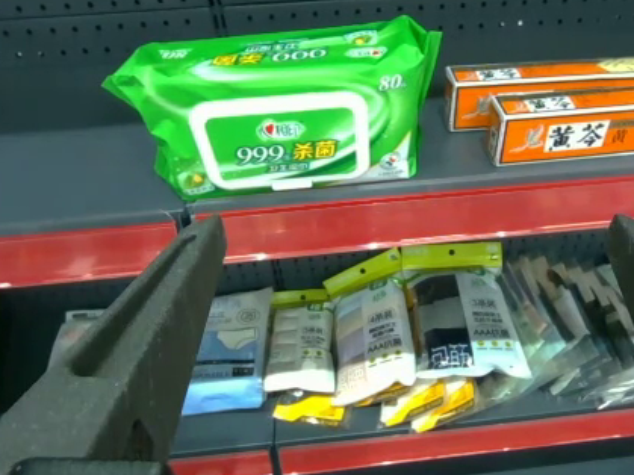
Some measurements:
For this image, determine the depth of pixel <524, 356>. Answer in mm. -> About 672 millimeters.
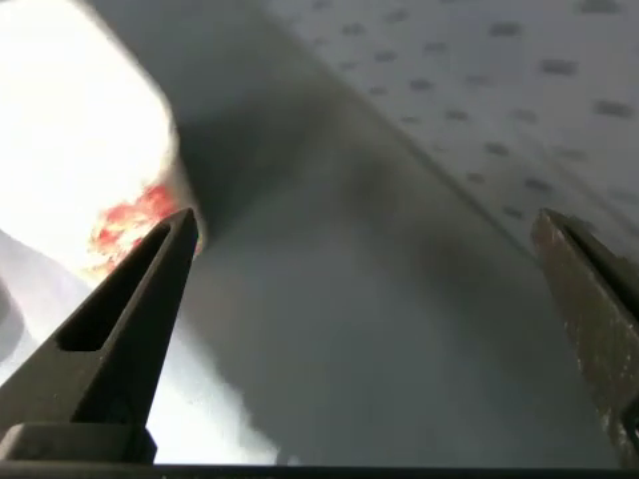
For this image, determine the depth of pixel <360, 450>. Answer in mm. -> About 168 millimeters.
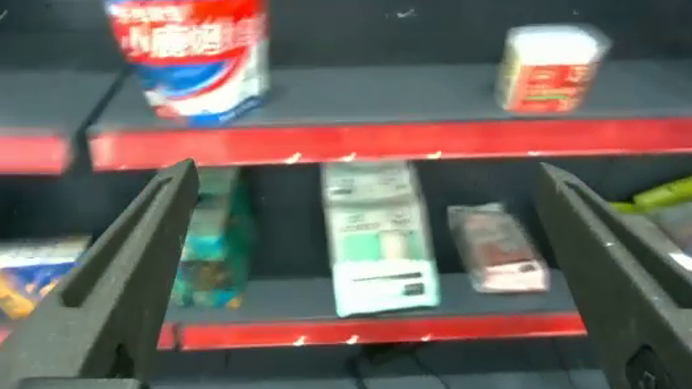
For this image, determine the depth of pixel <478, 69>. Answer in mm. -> About 598 millimeters.
